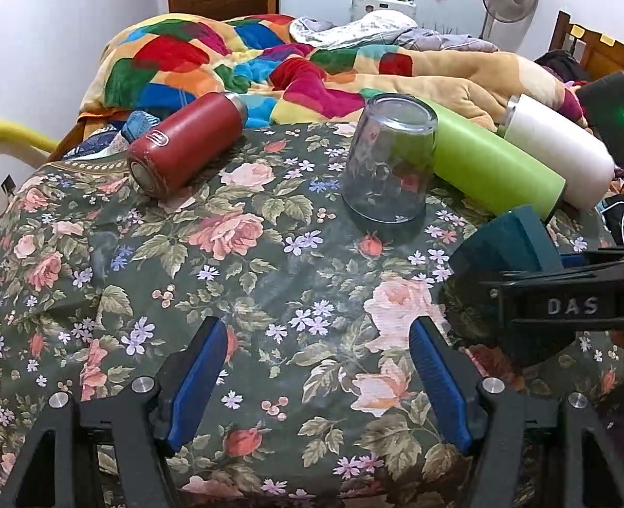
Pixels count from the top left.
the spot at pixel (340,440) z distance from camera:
15 centimeters
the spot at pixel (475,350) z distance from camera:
18 centimeters
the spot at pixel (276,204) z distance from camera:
26 centimeters
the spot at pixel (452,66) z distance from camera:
59 centimeters
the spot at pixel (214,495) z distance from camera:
13 centimeters
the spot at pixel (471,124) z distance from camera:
24 centimeters
